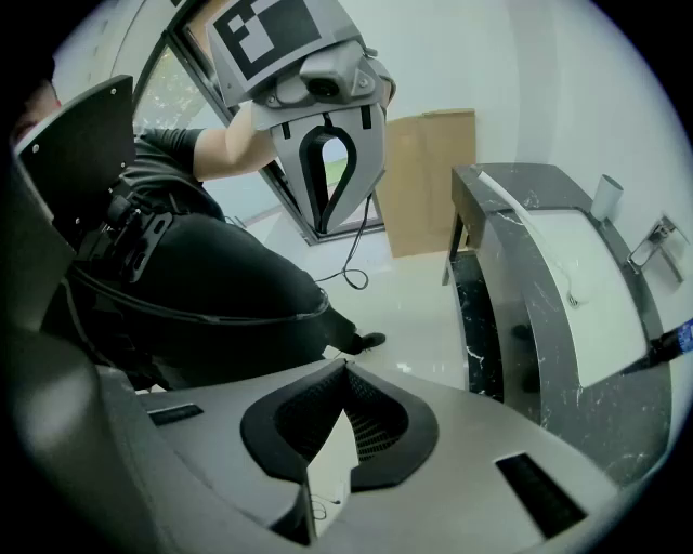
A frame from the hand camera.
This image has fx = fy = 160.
| point x=355, y=267 camera distance | 2.3 metres |
| measured depth of point x=291, y=134 | 0.1 metres |
| direct distance point x=355, y=267–point x=380, y=312 | 0.8 metres |
| camera range to point x=380, y=312 | 1.9 metres |
| point x=331, y=241 range from camera | 2.8 metres |
| point x=429, y=325 vs point x=293, y=210 closest | point x=429, y=325 |
